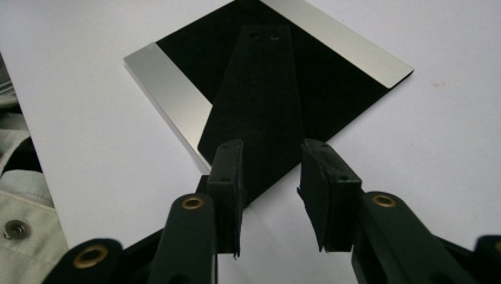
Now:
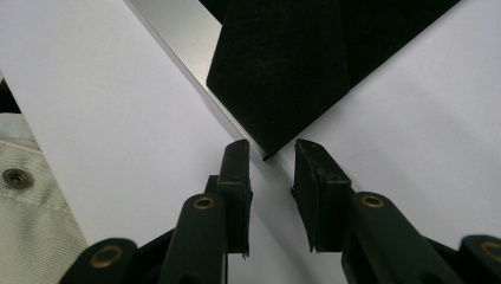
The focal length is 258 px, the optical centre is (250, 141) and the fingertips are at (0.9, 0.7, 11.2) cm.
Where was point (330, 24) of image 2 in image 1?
[293, 107]
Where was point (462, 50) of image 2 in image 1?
[391, 128]
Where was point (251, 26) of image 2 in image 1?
[234, 107]
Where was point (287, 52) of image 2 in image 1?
[261, 126]
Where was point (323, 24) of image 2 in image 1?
[288, 106]
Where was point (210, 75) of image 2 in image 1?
[201, 142]
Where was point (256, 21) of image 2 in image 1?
[239, 103]
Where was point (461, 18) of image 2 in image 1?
[388, 106]
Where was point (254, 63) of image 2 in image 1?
[235, 134]
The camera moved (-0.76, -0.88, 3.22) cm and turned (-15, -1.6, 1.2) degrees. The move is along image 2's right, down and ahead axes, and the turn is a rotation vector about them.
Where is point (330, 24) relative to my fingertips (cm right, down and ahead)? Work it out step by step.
Match in image 1: (293, 107)
Lens distortion: small
With the camera's turn undone = (293, 107) rotated by (15, 1.6, -1.2) degrees = (302, 33)
Shift in x = 302 − 330 = -28 px
Pixels from centre = 302 − 250 = 52 px
Depth = (focal length × move right − pixels from centre × move ahead) / shift = (258 × (-0.76) − 52 × 3.22) / (-28) = (-196.08 − 167.44) / (-28) = -363.52 / (-28) = 13.0 cm
Right of the camera = (x − centre x) × depth / focal length = (330 − 250) × 13.0 / 258 = 4.0 cm
Down from the camera = (y − centre y) × depth / focal length = (24 − 141) × 13.0 / 258 = -5.9 cm
Offset = (right, down, depth) − fingertips = (4.0, -5.9, 13.0) − (0.9, 0.7, 11.2) = (3.1, -6.6, 1.8) cm
Would closing now pinch that exact spot? no
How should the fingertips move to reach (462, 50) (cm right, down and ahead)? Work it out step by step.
Match in image 1: (391, 128)
Lens distortion: small
With the camera's turn undone = (391, 128) rotated by (15, 1.6, -1.2) degrees = (407, 54)
Shift in x = 407 − 462 = -55 px
Pixels from centre = 407 − 250 = 157 px
Depth = (focal length × move right − pixels from centre × move ahead) / shift = (258 × (-0.76) − 157 × 3.22) / (-55) = (-196.08 − 505.54) / (-55) = -701.62 / (-55) = 12.8 cm
Right of the camera ≈ 10.7 cm
Down from the camera ≈ -4.6 cm
Offset = (right, down, depth) − fingertips = (10.7, -4.6, 12.8) − (0.9, 0.7, 11.2) = (9.8, -5.3, 1.6) cm
Would closing now pinch that exact spot? no
